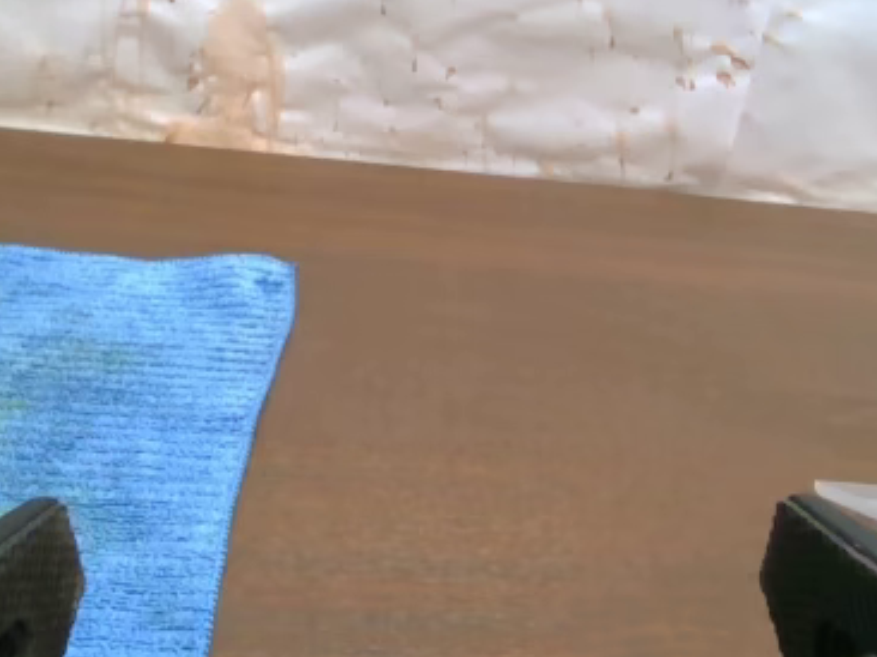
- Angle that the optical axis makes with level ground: 35 deg
